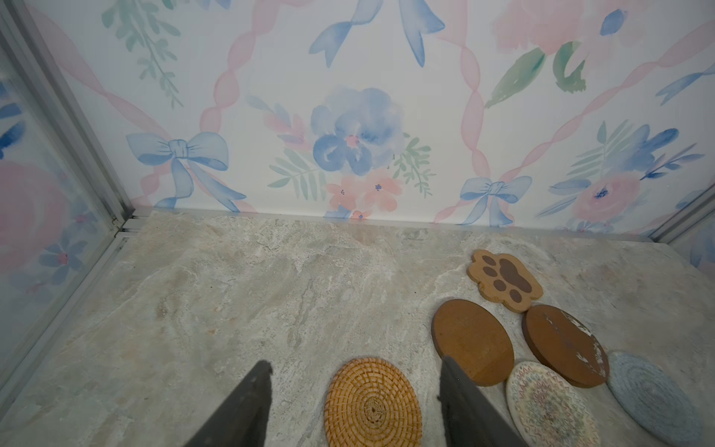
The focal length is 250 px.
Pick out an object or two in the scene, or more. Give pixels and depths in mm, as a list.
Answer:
- rattan coaster [373,403]: 276 mm

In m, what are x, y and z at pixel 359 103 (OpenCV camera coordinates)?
(0.012, -0.177, 0.377)

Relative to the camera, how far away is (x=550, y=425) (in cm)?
29.0

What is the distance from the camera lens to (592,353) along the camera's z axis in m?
0.35

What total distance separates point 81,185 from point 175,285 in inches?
8.38

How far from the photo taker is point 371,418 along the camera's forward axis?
10.46 inches

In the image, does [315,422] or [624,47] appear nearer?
[315,422]

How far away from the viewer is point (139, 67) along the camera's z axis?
321 millimetres

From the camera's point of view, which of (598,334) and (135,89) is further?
(598,334)

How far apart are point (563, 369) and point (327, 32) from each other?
20.23 inches

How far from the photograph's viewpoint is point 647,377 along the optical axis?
1.146ft

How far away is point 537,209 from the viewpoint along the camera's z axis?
55.1cm

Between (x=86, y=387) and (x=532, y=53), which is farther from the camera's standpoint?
(x=532, y=53)

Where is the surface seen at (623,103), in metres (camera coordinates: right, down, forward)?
(0.452, -0.196, 0.416)

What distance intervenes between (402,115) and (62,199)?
504mm

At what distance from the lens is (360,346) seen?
32.3 cm

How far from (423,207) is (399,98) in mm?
211

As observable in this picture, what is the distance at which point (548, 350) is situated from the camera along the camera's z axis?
0.35 meters
